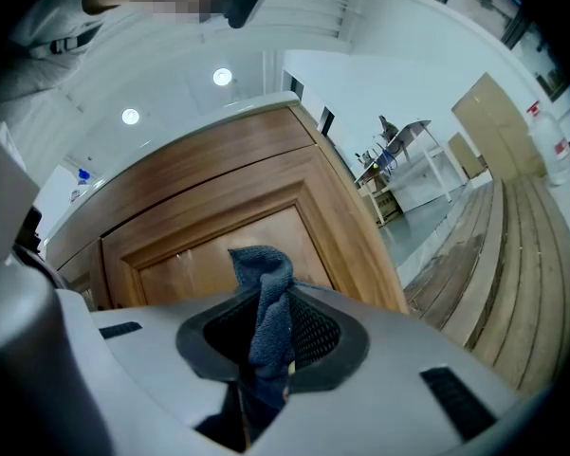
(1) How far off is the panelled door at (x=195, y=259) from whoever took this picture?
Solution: approximately 11.1 centimetres
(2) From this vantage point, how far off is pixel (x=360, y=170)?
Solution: approximately 172.1 centimetres
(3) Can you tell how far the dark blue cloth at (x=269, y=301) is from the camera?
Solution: approximately 9.3 centimetres
